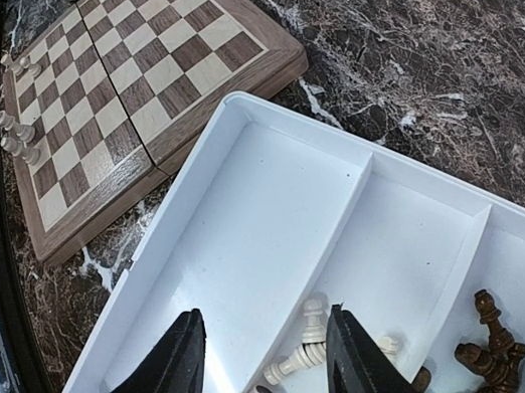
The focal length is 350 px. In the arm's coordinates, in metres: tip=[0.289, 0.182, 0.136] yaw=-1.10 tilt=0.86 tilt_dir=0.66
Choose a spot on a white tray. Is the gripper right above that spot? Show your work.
White tray: pixel (286, 209)
Spot straight below the gripper: (307, 307)
Offset right in the picture: about -0.013 m
Offset up in the picture: about 0.065 m
Picture right, in the arm's axes = (cos(yaw), sin(yaw)) = (cos(-1.10), sin(-1.10)) = (0.454, -0.891)
Picture up, in the arm's axes = (-sin(yaw), cos(yaw)) = (0.891, 0.454)
Move = offset right * picture right + offset up * picture up = -0.013 * (0.454, -0.891) + 0.065 * (0.891, 0.454) = (0.052, 0.041) m
New position = tip + move = (0.289, 0.182) + (0.052, 0.041) = (0.341, 0.223) m
Length of the move = sqrt(0.052^2 + 0.041^2) = 0.066 m
Lined up (within 0.02 m)? 0.066 >= 0.02, so no
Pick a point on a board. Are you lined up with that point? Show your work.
Board: pixel (140, 60)
Spot straight below the gripper: (307, 307)
Offset right in the picture: about -0.137 m
Offset up in the picture: about 0.201 m
Picture right, in the arm's axes = (cos(yaw), sin(yaw)) = (cos(-1.10), sin(-1.10)) = (0.454, -0.891)
Picture up, in the arm's axes = (-sin(yaw), cos(yaw)) = (0.891, 0.454)
Move = offset right * picture right + offset up * picture up = -0.137 * (0.454, -0.891) + 0.201 * (0.891, 0.454) = (0.117, 0.213) m
New position = tip + move = (0.289, 0.182) + (0.117, 0.213) = (0.406, 0.395) m
Length of the move = sqrt(0.117^2 + 0.213^2) = 0.243 m
Lined up (within 0.02 m)? 0.243 >= 0.02, so no
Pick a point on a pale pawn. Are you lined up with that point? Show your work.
Pale pawn: pixel (315, 333)
Spot straight below the gripper: (307, 307)
Offset right in the picture: about 0.005 m
Offset up in the picture: about -0.017 m
Picture right, in the arm's axes = (cos(yaw), sin(yaw)) = (cos(-1.10), sin(-1.10)) = (0.454, -0.891)
Picture up, in the arm's axes = (-sin(yaw), cos(yaw)) = (0.891, 0.454)
Move = offset right * picture right + offset up * picture up = 0.005 * (0.454, -0.891) + (-0.017) * (0.891, 0.454) = (-0.013, -0.012) m
New position = tip + move = (0.289, 0.182) + (-0.013, -0.012) = (0.276, 0.170) m
Length of the move = sqrt((-0.013)^2 + (-0.012)^2) = 0.018 m
Lined up (within 0.02 m)? 0.018 < 0.02, so yes
